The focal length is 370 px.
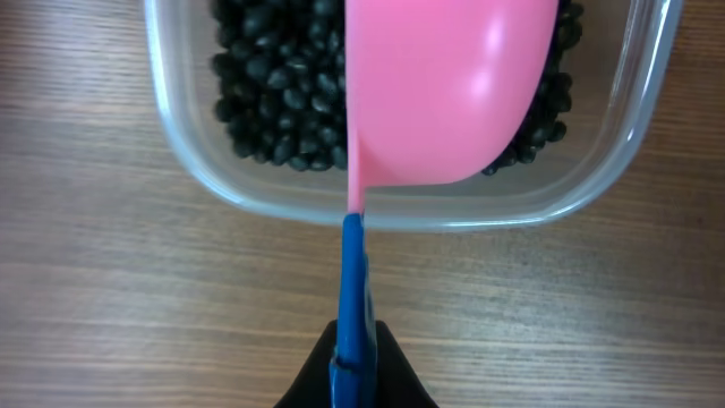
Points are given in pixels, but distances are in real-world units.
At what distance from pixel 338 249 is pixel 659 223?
0.609 feet

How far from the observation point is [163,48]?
0.112 m

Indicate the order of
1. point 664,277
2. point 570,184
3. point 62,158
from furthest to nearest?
1. point 664,277
2. point 62,158
3. point 570,184

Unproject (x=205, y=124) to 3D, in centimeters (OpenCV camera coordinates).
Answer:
(-5.3, -2.7, 12.7)

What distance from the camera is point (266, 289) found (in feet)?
0.715

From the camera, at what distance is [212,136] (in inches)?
5.05

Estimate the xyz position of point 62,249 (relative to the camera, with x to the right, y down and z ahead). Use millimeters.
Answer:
(-170, 27, 209)

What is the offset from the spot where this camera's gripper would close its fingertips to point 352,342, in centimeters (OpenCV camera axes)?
(-0.1, -1.0, -2.9)

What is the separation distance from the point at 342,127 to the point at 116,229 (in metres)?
0.151

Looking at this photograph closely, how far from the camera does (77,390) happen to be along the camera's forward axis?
238 mm

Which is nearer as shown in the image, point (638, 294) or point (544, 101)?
point (544, 101)

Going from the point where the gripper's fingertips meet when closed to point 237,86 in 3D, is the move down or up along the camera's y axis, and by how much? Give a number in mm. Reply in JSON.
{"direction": "up", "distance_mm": 79}

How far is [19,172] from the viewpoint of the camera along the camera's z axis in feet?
0.642

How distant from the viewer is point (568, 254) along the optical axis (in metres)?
0.214

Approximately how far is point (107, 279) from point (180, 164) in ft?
0.284

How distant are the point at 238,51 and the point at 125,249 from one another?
14.4 centimetres

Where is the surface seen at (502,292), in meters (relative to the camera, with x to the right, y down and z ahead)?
(0.087, 0.054, 0.221)

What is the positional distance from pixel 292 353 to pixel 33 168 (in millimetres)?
178

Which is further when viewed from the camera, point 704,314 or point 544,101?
point 704,314

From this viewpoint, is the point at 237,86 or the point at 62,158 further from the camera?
the point at 62,158

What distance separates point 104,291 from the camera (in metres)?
0.217

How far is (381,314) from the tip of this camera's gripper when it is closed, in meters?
0.134

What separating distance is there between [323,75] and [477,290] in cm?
15.5

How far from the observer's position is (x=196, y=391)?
24.0 cm

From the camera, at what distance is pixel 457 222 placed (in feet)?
0.423

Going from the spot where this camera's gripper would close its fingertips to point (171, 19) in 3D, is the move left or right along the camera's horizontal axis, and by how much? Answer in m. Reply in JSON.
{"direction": "left", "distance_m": 0.057}

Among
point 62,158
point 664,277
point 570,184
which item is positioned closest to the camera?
point 570,184
